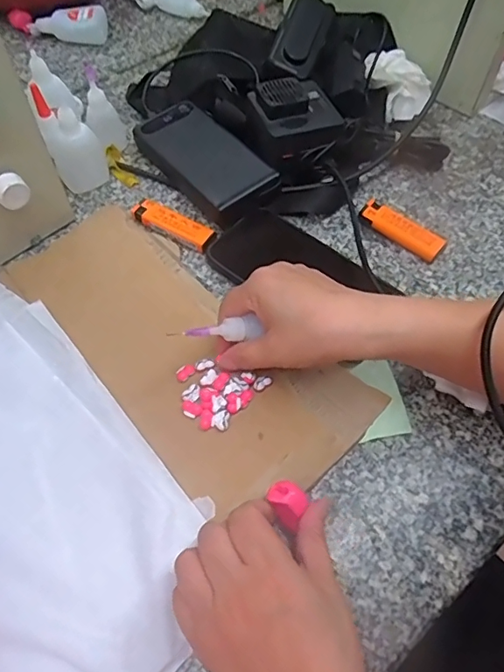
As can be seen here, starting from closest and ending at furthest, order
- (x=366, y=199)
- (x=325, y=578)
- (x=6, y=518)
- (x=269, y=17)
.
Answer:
(x=325, y=578) < (x=6, y=518) < (x=366, y=199) < (x=269, y=17)

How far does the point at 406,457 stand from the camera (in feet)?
1.18

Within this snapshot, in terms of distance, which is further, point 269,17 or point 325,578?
point 269,17

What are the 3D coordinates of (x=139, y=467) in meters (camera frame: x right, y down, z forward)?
(-0.073, 0.085, 0.331)

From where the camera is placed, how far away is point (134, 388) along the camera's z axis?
37.4 cm

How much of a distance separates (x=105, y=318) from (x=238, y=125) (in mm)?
231

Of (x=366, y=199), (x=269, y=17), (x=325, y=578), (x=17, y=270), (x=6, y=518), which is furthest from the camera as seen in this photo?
(x=269, y=17)

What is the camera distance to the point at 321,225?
47.4cm

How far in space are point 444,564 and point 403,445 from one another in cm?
7.9

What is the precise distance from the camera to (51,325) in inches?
15.01

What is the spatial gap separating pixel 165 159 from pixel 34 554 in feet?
1.15

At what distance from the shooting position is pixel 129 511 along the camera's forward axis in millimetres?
319

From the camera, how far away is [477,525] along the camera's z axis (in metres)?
0.34

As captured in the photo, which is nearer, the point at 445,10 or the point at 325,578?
the point at 325,578

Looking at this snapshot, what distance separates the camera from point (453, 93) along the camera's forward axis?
0.55 metres

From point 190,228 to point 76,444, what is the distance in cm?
21.2

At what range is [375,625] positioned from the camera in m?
0.30

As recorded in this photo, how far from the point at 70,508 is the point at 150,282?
0.19m

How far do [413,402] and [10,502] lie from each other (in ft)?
0.94

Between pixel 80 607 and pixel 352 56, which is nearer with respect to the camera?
pixel 80 607

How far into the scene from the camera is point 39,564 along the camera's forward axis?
1.008 feet

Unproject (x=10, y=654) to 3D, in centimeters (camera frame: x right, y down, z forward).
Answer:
(-13.5, 17.7, 28.4)

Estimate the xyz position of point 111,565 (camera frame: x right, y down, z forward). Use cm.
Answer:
(-8.5, 13.8, 30.7)
